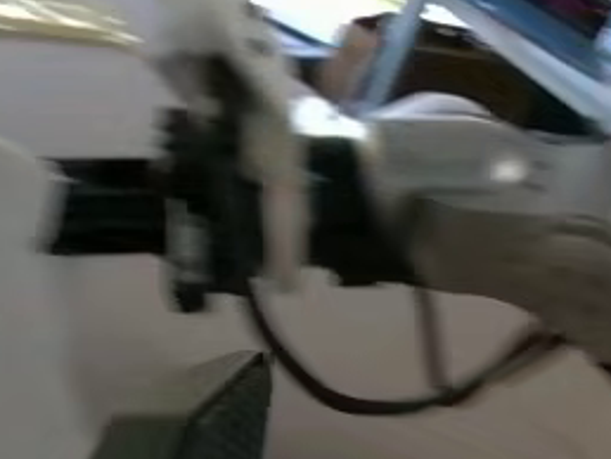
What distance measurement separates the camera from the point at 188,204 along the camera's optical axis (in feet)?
1.064

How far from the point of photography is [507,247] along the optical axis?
1.069 feet

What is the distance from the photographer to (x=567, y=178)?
324 millimetres

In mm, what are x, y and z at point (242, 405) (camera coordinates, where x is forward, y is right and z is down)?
(91, -6, 17)

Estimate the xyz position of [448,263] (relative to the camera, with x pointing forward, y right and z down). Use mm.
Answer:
(336, 52, 13)

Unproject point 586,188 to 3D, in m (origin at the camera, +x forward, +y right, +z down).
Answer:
(0.322, 0.098, -0.015)

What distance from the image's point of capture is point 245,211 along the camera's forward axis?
0.313 metres

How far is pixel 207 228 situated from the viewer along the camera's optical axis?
0.323m

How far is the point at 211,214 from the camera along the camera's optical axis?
0.320 metres

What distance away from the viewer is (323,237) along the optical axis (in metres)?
0.339

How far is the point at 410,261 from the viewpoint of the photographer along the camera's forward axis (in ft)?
1.114

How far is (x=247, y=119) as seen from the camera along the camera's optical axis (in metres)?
0.298
